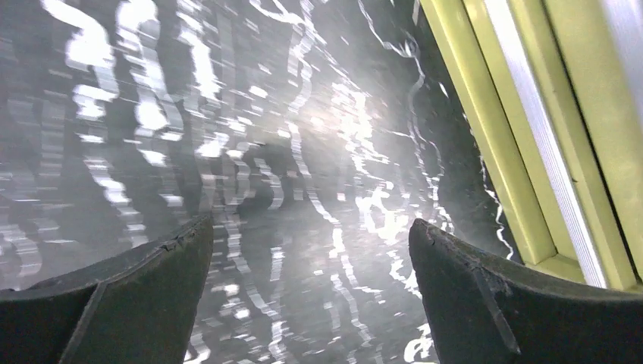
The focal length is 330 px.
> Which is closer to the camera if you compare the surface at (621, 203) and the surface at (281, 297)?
The surface at (621, 203)
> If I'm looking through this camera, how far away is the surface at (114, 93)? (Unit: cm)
23.7 cm
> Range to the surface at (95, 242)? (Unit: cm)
24.7 cm
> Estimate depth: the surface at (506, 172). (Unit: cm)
24.8 cm
